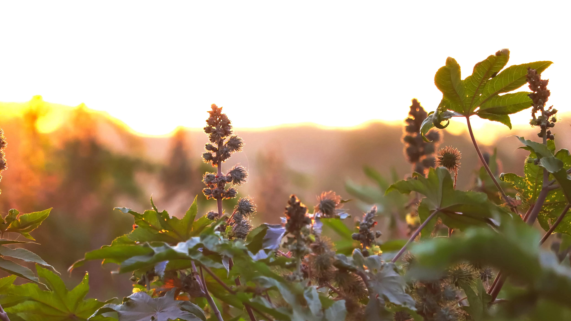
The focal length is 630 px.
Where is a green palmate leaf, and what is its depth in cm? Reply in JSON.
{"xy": [149, 234], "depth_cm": 129.2}
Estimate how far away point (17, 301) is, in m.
1.404
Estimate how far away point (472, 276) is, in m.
1.238
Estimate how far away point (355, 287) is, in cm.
115.7
